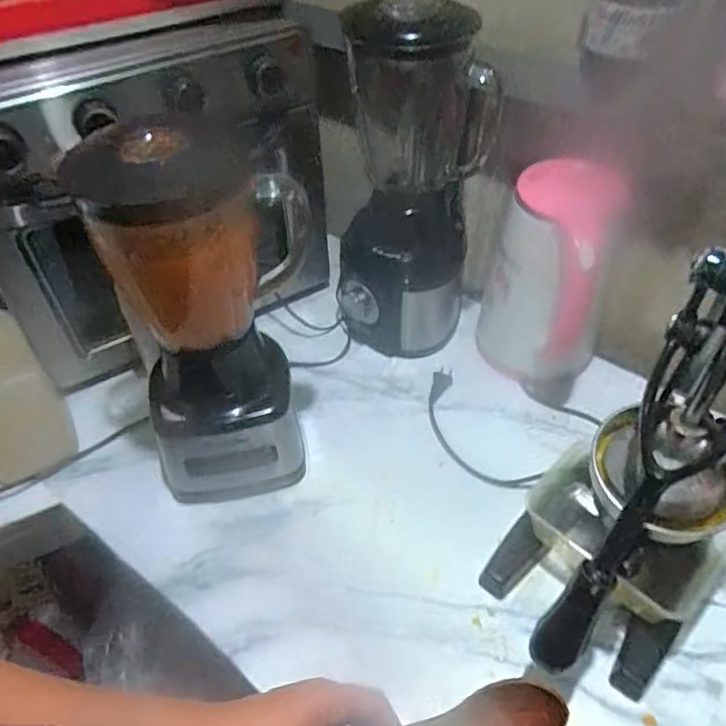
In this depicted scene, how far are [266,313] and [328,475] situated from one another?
0.322 metres

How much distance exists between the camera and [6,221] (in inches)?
25.18

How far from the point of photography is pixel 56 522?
0.709m

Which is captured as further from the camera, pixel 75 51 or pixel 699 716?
pixel 75 51

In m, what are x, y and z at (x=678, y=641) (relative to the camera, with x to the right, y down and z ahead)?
(0.303, 0.268, 0.574)

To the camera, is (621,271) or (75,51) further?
(621,271)

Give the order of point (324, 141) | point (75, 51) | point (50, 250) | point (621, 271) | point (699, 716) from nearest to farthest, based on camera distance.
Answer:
1. point (699, 716)
2. point (75, 51)
3. point (50, 250)
4. point (621, 271)
5. point (324, 141)

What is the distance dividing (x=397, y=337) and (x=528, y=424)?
212 mm

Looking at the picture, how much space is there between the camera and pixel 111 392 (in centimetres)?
84.9

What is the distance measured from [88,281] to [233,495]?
0.310m

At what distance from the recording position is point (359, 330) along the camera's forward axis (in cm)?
85.0

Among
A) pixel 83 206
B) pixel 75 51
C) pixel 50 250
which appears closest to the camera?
pixel 83 206

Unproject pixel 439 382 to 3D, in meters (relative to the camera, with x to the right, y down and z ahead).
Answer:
(0.104, 0.026, 0.820)

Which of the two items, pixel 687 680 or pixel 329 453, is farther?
pixel 329 453

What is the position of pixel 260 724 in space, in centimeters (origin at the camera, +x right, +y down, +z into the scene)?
(-6.3, 22.2, 36.6)

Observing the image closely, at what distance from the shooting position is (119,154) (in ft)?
1.570

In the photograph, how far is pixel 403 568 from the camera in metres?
0.637

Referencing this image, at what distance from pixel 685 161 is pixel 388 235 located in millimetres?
344

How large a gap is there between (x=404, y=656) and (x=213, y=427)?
0.978 ft

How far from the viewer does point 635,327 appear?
0.832m

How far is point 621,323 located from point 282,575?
560mm

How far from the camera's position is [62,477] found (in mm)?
720

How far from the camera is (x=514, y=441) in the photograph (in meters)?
0.750
